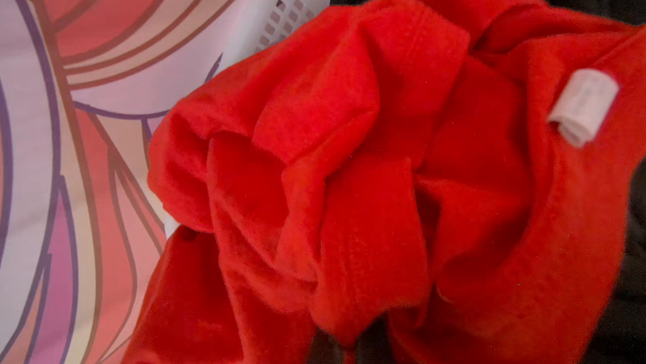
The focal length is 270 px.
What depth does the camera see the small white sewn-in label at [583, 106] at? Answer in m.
Close to 0.070 m.

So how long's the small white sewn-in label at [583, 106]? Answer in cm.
Roughly 2.0 cm.

